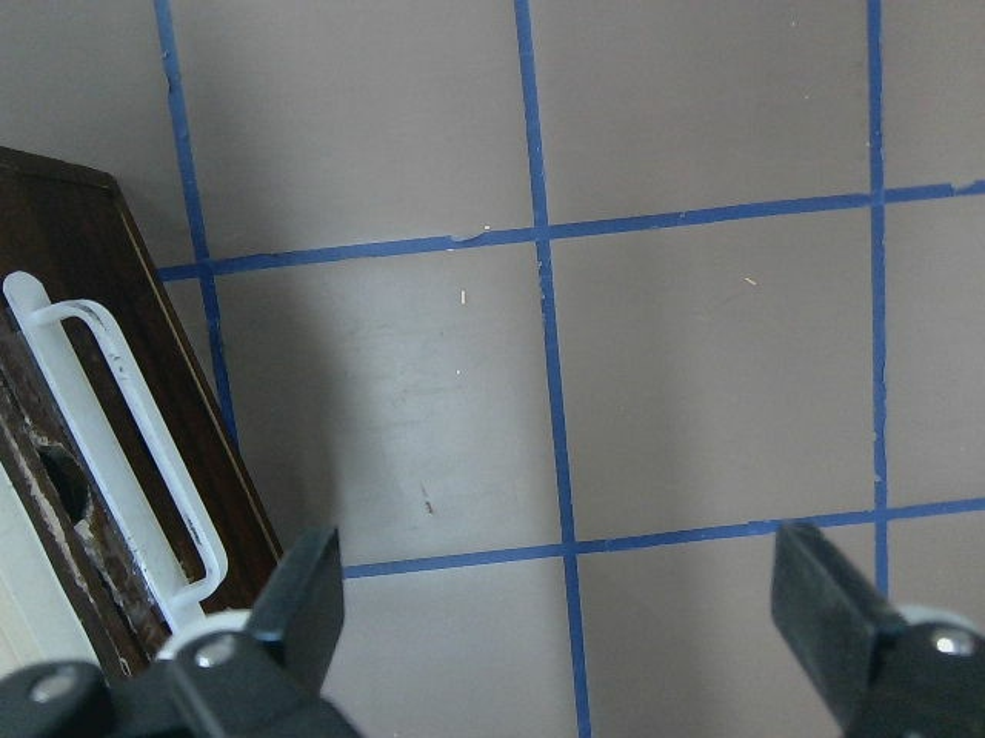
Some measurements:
How long does the white handle at (39, 319) measure from end to end, in inches? That's around 6.3 inches.
How far away does the white handle at (39, 319) sit from the point where this was shot, in inches? Depth: 13.3 inches.
